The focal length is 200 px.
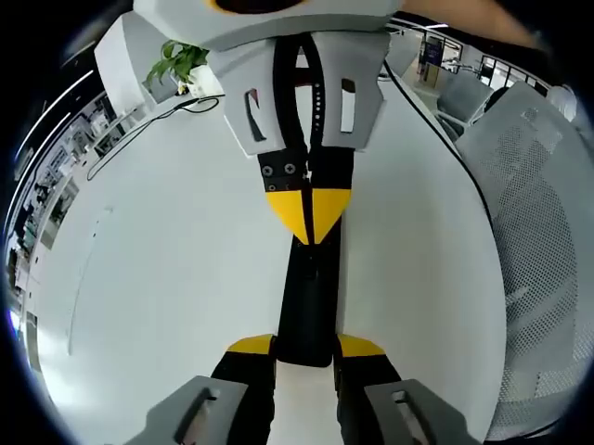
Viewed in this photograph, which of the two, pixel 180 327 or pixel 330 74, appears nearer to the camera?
pixel 330 74

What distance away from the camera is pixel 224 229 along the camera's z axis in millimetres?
179

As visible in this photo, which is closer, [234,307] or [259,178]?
[234,307]

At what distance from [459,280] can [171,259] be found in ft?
0.92

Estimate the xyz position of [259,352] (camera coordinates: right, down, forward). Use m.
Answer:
(-0.023, 0.055, 0.080)

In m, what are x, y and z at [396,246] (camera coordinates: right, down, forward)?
(0.078, 0.007, 0.160)

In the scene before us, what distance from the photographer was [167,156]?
27.5 centimetres

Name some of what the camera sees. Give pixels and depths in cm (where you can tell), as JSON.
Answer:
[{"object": "potted plant", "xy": [181, 63]}, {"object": "black remote control", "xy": [308, 301], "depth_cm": 13.0}, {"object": "mesh chair", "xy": [538, 232]}, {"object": "white table", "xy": [167, 278], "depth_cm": 15.5}]

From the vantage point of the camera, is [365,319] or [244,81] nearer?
[244,81]

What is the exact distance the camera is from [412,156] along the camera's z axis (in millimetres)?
224

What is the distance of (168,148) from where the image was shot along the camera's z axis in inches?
11.50

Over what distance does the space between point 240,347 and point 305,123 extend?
30.9 centimetres

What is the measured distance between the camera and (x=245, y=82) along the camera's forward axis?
0.07 meters

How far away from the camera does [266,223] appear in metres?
0.18

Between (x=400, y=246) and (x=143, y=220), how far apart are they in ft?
1.02

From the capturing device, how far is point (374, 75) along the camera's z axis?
0.06 m

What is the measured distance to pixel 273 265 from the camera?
0.519 ft

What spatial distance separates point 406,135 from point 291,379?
13.43 inches
